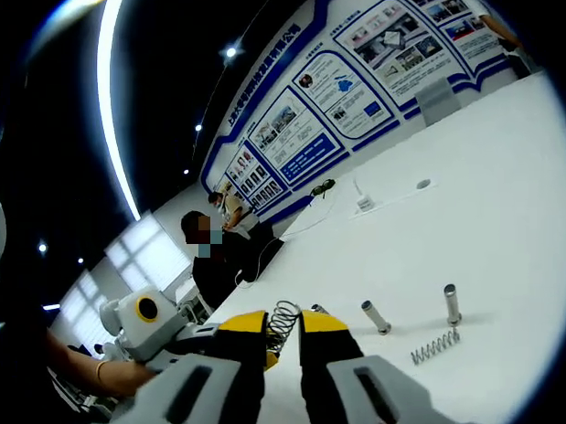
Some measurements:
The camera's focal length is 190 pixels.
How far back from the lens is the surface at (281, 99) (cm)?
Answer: The surface at (281, 99) sits about 222.8 cm away.
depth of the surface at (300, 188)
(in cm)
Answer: About 304.2 cm from the camera.
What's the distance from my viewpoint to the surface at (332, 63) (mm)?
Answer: 1589 mm from the camera.
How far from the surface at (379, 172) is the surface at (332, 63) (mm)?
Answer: About 1726 mm, straight-line.
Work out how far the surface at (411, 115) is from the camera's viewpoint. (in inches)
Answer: Roughly 58.1 in from the viewpoint.
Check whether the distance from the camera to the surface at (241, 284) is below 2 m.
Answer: Yes.
